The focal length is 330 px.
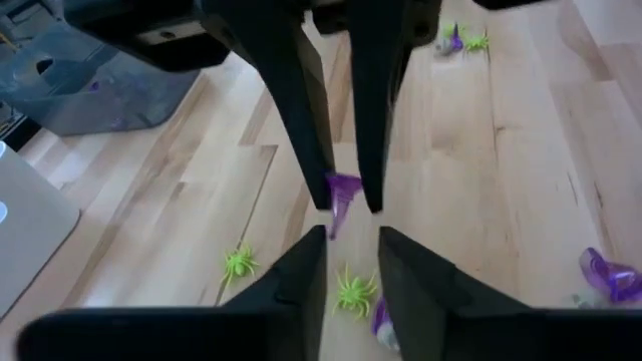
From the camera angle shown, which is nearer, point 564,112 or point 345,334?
point 345,334

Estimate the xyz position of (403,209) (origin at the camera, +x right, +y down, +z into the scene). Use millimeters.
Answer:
(54, 17, 221)

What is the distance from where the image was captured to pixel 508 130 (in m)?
0.240

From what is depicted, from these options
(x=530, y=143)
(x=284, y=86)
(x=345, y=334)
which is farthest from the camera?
(x=530, y=143)

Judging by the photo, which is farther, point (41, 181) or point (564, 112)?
point (41, 181)

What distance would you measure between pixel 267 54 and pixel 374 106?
4.0 cm

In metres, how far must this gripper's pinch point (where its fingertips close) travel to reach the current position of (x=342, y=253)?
0.105

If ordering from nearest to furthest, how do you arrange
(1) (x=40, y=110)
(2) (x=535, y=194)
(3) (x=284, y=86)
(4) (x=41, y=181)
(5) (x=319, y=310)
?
(5) (x=319, y=310) → (3) (x=284, y=86) → (2) (x=535, y=194) → (4) (x=41, y=181) → (1) (x=40, y=110)

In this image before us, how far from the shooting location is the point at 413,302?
0.246 feet

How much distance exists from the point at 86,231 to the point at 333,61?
0.288 m

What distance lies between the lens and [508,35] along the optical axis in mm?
309

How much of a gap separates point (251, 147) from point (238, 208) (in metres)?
0.067

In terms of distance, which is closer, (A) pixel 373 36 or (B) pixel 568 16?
(A) pixel 373 36

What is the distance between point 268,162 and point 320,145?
0.176 m

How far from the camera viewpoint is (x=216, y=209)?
0.858ft

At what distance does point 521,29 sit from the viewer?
31.0cm

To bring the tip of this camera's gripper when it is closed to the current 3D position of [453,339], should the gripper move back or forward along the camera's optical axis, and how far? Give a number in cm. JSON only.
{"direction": "back", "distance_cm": 5.2}

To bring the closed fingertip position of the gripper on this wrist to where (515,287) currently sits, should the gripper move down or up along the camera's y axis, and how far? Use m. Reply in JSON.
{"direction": "down", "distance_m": 0.037}

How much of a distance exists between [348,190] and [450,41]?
0.279 m

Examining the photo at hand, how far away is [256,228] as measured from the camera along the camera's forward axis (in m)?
0.240

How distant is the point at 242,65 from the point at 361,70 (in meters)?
0.334

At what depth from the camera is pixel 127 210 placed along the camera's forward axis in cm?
28.6

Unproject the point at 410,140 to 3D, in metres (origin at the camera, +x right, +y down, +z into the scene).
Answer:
(0.069, -0.034, 0.257)

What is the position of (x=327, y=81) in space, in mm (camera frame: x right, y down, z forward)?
(4, -104, 333)

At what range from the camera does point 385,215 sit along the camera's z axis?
0.725 feet

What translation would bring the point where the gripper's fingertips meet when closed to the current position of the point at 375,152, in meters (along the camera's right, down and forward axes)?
(0.007, -0.029, -0.004)

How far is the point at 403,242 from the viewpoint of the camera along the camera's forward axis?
91 millimetres
